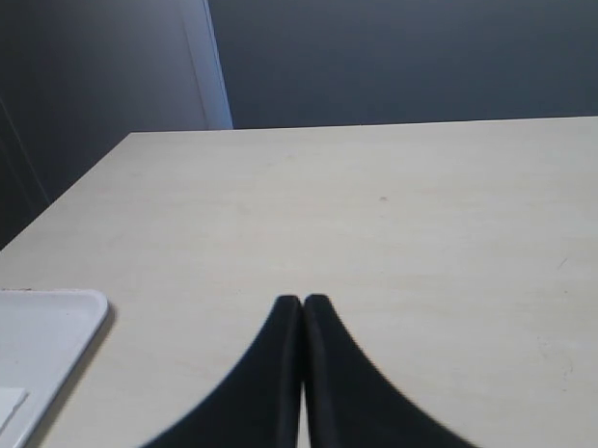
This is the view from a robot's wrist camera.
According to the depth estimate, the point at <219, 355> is 36.6 cm from the camera.
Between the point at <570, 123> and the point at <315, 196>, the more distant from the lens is the point at <570, 123>.
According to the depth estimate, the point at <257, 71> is 98.6 cm from the camera.
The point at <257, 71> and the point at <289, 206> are 54.3 cm apart.
